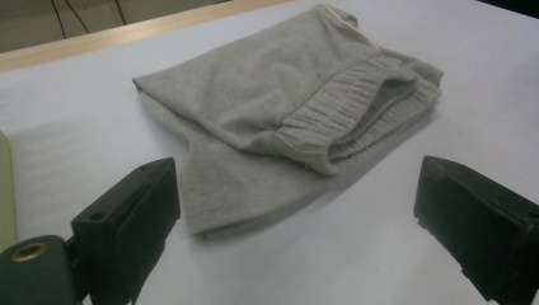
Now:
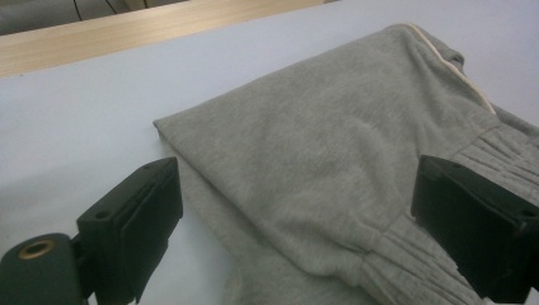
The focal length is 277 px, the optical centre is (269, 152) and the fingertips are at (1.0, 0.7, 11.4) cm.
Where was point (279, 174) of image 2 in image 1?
[223, 101]
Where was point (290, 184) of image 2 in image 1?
[231, 105]
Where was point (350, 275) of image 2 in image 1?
[266, 140]
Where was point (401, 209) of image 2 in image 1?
[302, 102]
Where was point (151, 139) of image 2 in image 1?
[132, 96]
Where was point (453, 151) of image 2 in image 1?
[345, 71]
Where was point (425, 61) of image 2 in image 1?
[330, 24]
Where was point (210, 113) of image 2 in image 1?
[174, 72]
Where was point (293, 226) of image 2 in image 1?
[231, 125]
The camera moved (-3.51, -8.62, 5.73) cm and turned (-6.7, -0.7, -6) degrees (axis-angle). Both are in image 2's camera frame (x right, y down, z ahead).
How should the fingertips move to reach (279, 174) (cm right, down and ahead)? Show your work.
In image 1: (223, 101)
Lens distortion: small
With the camera's turn undone = (223, 101) rotated by (6.7, 0.7, 6) degrees = (233, 62)
Disparity in y = 62 - 174 = -112 px
Pixels from centre = 62 - 152 = -90 px
Depth = (focal length × move down - pixels from centre × move ahead) / disparity = (277 × (-8.62) - (-90) × 5.73) / (-112) = (-2387.74 - (-515.7)) / (-112) = -1872.04 / (-112) = 16.7 cm
Right of the camera = (x - centre x) × depth / focal length = (279 - 269) × 16.7 / 277 = 0.6 cm
Down from the camera = (y - centre y) × depth / focal length = (174 - 152) × 16.7 / 277 = 1.3 cm
From the fingertips = (right, down, depth) - fingertips = (0.6, 1.3, 16.7) - (1.0, 0.7, 11.4) = (-0.4, 0.6, 5.3) cm
Between the fingers? no
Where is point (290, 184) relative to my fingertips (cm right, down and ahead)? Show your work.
In image 1: (231, 105)
Lens distortion: small
With the camera's turn undone = (231, 105) rotated by (6.7, 0.7, 6) degrees = (240, 67)
Disparity in y = 67 - 184 = -117 px
Pixels from centre = 67 - 152 = -85 px
Depth = (focal length × move down - pixels from centre × move ahead) / disparity = (277 × (-8.62) - (-85) × 5.73) / (-117) = (-2387.74 - (-487.05)) / (-117) = -1900.69 / (-117) = 16.2 cm
Right of the camera = (x - centre x) × depth / focal length = (290 - 269) × 16.2 / 277 = 1.2 cm
Down from the camera = (y - centre y) × depth / focal length = (184 - 152) × 16.2 / 277 = 1.9 cm
From the fingertips = (right, down, depth) - fingertips = (1.2, 1.9, 16.2) - (1.0, 0.7, 11.4) = (0.2, 1.2, 4.8) cm
Between the fingers? no
